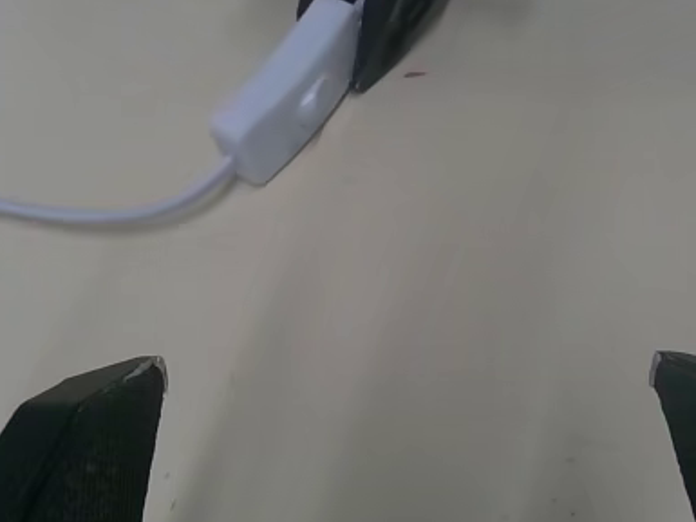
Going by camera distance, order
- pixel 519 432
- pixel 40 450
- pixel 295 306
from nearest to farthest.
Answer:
pixel 40 450
pixel 519 432
pixel 295 306

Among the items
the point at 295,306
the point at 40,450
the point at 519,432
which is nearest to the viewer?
the point at 40,450

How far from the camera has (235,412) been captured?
0.584 ft

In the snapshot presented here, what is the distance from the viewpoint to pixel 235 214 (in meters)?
0.213

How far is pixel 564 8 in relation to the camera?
23.7 cm

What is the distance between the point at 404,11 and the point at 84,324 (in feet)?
0.434

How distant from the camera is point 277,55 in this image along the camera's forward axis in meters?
0.215

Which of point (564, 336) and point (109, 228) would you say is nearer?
point (564, 336)

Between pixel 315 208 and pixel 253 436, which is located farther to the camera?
pixel 315 208

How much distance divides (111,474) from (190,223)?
0.140 m

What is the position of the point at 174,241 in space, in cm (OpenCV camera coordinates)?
(-5.1, -0.6, 21.1)

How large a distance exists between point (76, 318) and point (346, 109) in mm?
103

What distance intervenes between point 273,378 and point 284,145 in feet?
0.241

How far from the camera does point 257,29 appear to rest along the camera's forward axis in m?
0.259

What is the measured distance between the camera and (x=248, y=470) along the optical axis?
16.9 centimetres

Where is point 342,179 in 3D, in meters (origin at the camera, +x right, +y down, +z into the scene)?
(-0.002, -0.024, 0.214)

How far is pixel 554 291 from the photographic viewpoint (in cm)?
18.1

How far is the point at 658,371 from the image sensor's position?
99 mm

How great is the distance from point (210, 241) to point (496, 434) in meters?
0.099

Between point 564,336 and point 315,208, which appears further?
point 315,208

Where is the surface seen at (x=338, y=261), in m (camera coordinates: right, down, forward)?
(-0.003, 0.000, 0.199)

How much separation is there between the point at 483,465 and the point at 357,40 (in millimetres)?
135

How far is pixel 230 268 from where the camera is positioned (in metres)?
0.203
